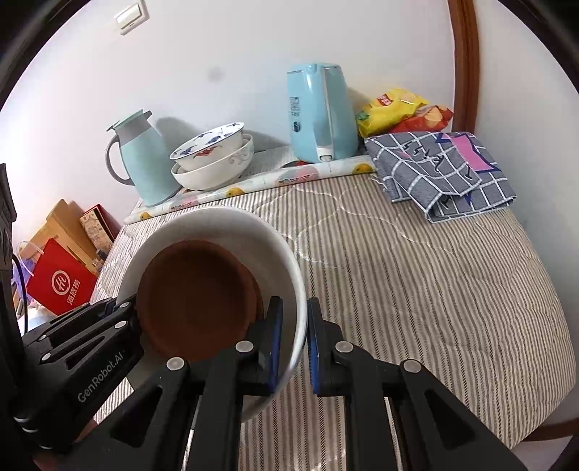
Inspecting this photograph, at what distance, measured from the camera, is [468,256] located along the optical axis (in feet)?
0.815

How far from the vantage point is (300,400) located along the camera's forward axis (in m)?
0.191

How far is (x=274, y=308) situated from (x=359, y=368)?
0.171 feet

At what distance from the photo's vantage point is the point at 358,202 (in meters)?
0.356

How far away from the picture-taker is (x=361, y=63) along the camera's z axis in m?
0.385

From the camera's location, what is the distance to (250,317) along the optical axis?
0.107 m

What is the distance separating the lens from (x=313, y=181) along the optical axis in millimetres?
412

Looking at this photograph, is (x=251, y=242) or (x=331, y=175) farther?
(x=331, y=175)

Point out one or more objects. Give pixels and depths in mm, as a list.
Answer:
- big white bowl (217,221): 128 mm

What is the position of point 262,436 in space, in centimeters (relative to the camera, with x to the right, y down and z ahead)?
(-3.4, 19.8, 16.9)

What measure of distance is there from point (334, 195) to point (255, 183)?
0.496 ft

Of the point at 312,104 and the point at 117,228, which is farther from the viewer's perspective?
the point at 117,228

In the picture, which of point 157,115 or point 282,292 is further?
point 157,115

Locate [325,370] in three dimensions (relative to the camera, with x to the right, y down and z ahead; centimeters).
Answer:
(1.1, 4.3, 6.9)

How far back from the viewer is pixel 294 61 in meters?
0.387

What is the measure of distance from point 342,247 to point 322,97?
0.237 meters

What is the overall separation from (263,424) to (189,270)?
184mm

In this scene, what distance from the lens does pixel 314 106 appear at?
300mm
